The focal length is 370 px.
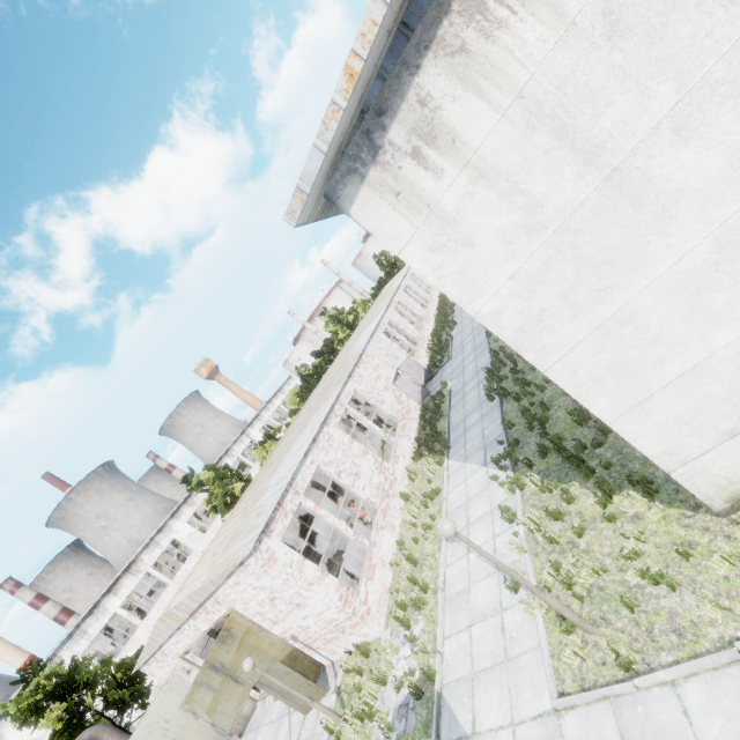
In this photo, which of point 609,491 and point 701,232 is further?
point 609,491

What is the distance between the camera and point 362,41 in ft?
12.2

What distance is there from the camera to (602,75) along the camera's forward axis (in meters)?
3.91

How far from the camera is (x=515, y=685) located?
23.2ft

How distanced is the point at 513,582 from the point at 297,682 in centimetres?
848

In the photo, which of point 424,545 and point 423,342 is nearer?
point 424,545

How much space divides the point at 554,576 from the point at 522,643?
148 centimetres

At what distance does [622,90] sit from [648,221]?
1.43m

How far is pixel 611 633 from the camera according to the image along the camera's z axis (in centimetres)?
622

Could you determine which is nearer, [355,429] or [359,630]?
[359,630]

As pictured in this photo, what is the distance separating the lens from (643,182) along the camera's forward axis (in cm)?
424

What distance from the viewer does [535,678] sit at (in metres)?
6.79

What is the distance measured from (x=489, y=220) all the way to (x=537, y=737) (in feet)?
27.4

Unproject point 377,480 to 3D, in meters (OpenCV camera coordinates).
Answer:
(0.33, 4.89, 16.38)

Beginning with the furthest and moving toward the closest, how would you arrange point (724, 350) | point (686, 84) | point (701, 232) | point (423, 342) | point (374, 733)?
point (423, 342) → point (374, 733) → point (724, 350) → point (701, 232) → point (686, 84)

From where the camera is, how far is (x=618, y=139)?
13.5 ft

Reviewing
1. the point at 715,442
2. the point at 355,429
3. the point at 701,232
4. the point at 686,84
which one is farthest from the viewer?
the point at 355,429

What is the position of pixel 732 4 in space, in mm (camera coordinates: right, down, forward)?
(3427, -3460, 3498)

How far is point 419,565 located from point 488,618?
3966 mm

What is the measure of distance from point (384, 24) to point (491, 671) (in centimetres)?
1079

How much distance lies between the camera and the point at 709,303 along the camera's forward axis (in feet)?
15.3

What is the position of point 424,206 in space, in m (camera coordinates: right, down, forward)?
(0.72, -2.13, 4.82)

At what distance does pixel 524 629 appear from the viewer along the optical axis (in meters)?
7.68
